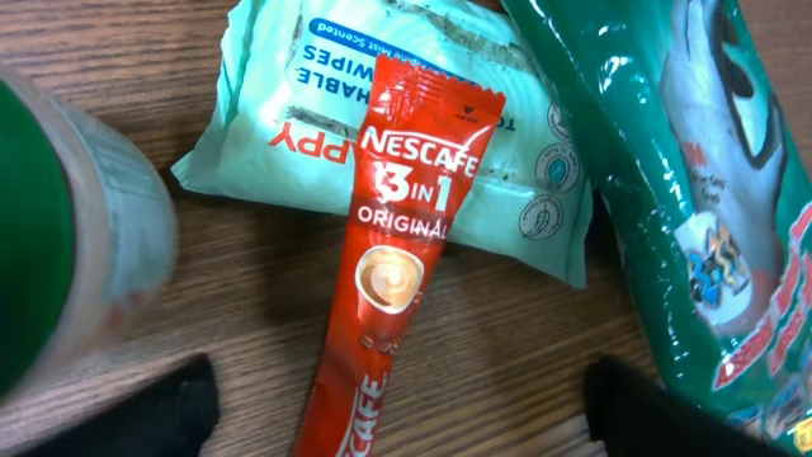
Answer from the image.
Q: To grab the wipes pack at (x=272, y=156), do I steer left or right?
A: Left for the wipes pack at (x=272, y=156).
Q: How far ahead of the fingertips is the wipes pack at (x=272, y=156), measured along the gripper's pointing direction?
A: 2.7 cm or so.
Q: Up or down, going by the wrist camera, to point the end effector at the ribbed green lid?
A: Shift up, then it points at the ribbed green lid.
Q: Please say if the ribbed green lid is on the left or right of the tool.
A: That's left.
Q: Relative to the claw's center line in the wrist camera, how far up or down is the wipes pack at (x=272, y=156)?
A: It's 4.4 cm up.
